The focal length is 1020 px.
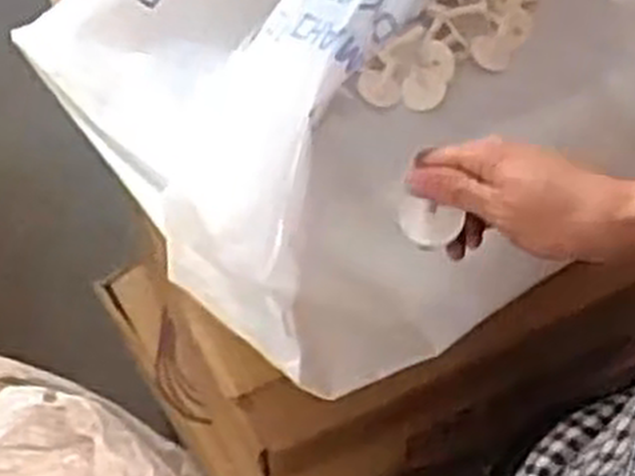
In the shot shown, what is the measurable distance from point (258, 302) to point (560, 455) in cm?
18.6

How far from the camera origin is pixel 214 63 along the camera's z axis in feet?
2.617

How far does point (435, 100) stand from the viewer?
0.805 metres

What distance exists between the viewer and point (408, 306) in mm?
699

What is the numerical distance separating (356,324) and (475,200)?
0.181 m

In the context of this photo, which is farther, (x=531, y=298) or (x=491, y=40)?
(x=491, y=40)

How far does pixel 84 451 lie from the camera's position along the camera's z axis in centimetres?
103.2

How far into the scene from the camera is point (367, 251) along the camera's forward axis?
0.728m

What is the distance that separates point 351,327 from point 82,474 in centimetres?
46.7

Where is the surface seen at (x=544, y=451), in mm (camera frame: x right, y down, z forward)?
(116, 108, 524)

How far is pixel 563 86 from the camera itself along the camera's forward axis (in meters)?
0.806

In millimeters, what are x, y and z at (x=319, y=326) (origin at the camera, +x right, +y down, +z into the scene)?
(1, 57, 673)

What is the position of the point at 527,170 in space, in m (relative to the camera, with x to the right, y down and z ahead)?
(0.108, -0.035, 0.519)

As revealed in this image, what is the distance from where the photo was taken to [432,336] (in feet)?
2.213

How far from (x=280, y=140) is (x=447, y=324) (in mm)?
188

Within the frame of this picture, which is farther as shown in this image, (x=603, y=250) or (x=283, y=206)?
(x=283, y=206)

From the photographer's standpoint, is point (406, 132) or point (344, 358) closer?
point (344, 358)

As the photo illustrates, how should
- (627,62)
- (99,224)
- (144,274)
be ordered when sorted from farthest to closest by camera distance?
(99,224) > (144,274) > (627,62)

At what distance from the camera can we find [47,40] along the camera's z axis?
826 millimetres

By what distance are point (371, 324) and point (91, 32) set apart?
0.337m

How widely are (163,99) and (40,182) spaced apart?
1.392 meters

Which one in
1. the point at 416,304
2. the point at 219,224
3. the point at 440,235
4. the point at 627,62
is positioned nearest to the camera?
the point at 440,235

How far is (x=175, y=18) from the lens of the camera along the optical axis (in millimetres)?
811
